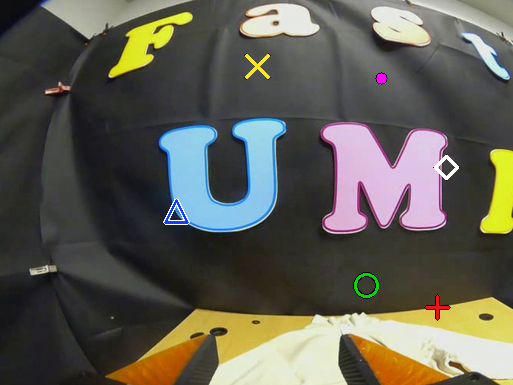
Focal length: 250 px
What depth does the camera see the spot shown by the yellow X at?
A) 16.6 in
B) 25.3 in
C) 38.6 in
B) 25.3 in
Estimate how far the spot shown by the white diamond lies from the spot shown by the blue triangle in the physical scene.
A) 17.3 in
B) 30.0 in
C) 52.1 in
B) 30.0 in
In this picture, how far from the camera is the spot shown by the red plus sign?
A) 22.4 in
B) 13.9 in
A) 22.4 in
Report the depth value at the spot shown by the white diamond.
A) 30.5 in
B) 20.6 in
B) 20.6 in
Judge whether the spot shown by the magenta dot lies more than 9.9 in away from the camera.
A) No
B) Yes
B) Yes
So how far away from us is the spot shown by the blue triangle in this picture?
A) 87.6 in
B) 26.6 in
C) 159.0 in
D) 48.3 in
B) 26.6 in
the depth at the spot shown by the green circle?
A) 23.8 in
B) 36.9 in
A) 23.8 in
